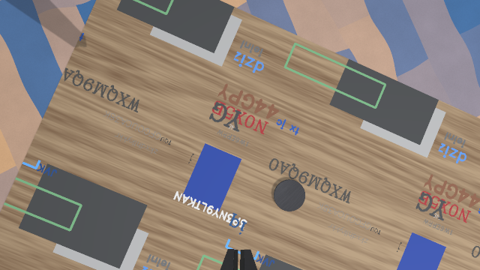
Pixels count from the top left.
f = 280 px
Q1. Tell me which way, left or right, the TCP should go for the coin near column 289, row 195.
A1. Right

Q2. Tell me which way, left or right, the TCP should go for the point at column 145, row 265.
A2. Left

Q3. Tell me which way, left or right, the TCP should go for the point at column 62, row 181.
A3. Left

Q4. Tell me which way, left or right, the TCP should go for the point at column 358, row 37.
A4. Right

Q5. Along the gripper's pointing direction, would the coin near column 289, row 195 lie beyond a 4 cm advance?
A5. Yes

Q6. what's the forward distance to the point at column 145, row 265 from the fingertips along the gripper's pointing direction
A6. Approximately 8.8 cm

